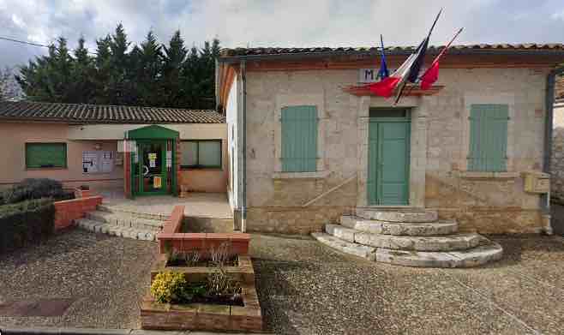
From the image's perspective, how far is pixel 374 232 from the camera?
590 cm

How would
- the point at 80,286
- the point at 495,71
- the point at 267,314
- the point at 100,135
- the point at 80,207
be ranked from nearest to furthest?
1. the point at 267,314
2. the point at 80,286
3. the point at 495,71
4. the point at 80,207
5. the point at 100,135

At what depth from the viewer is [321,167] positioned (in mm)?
6512

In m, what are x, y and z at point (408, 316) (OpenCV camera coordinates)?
(1.58, 1.87, 3.58)

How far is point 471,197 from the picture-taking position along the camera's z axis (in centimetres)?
655

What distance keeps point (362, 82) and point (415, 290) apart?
14.1 ft

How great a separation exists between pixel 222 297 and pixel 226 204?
4997mm

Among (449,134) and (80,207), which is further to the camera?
(80,207)

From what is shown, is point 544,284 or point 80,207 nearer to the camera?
point 544,284

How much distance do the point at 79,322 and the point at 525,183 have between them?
28.4 ft

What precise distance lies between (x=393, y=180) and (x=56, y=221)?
8.33 m

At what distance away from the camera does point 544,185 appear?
20.7 ft

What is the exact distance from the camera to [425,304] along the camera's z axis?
386cm

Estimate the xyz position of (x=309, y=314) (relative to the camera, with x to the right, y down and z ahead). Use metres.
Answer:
(0.34, 1.84, 3.56)

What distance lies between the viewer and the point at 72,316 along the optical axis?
357cm

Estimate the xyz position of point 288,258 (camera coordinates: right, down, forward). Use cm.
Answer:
(12, 164, 517)

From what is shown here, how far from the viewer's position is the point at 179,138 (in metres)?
10.1

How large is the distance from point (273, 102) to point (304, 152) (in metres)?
1.34

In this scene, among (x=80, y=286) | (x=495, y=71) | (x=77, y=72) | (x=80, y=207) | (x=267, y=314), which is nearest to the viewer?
(x=267, y=314)

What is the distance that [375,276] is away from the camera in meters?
4.62

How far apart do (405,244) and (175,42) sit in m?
24.9

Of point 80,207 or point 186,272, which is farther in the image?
point 80,207

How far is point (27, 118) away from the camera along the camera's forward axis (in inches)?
401
